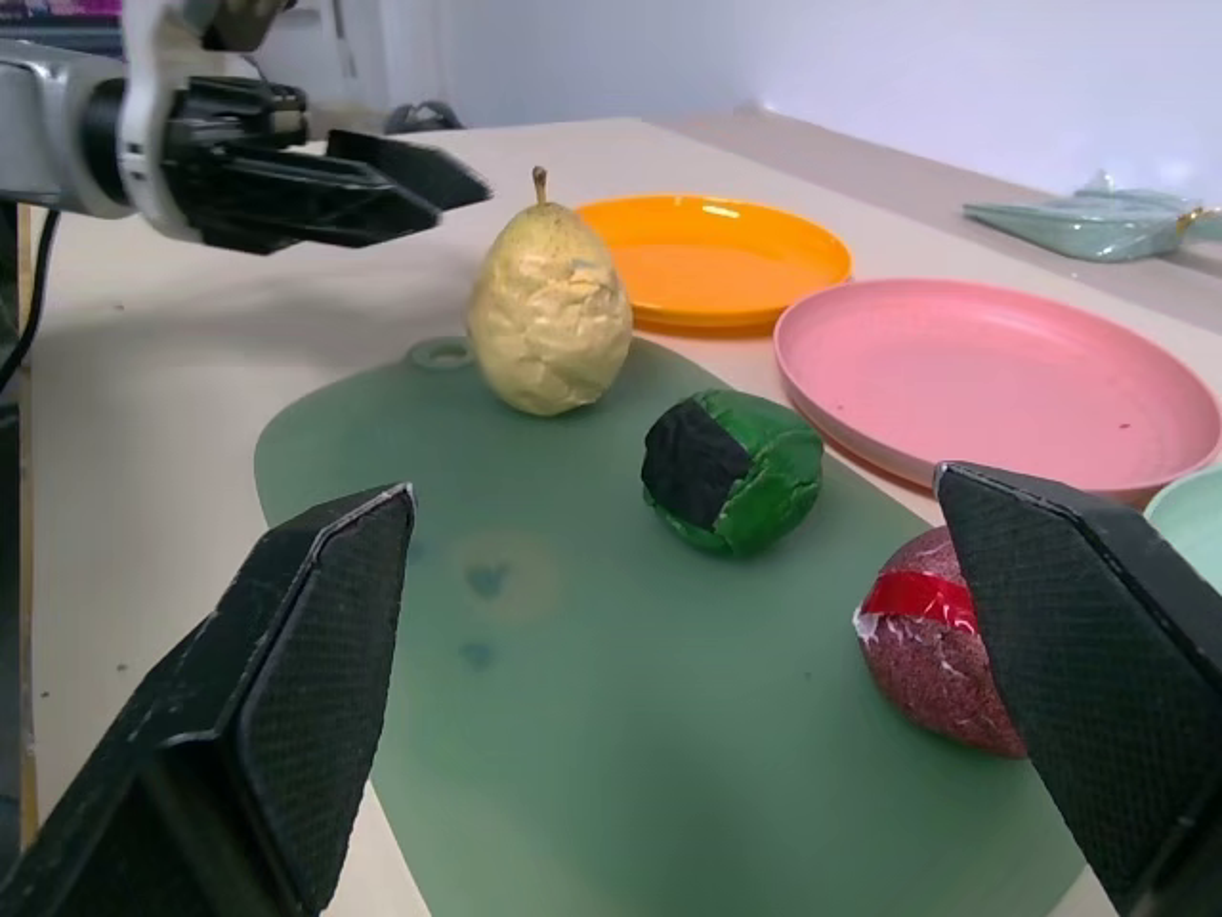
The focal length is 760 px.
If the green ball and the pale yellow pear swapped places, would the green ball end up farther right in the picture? no
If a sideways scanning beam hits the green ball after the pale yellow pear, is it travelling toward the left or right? right
